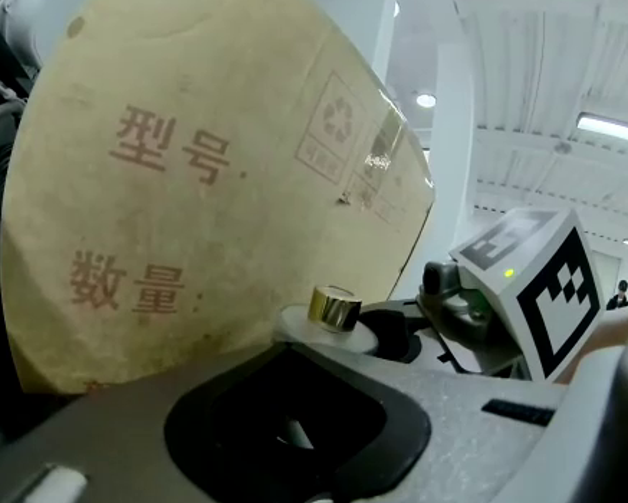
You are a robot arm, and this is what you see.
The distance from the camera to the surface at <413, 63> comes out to 3395 millimetres.
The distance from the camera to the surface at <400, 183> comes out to 252 millimetres.
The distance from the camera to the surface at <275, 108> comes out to 110 millimetres.
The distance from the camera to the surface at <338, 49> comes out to 118 millimetres.
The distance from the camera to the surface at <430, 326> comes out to 138 millimetres.
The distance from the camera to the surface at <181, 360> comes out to 132 millimetres.
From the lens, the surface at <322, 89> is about 124 millimetres away.
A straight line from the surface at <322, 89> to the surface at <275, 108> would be 41 millimetres long.
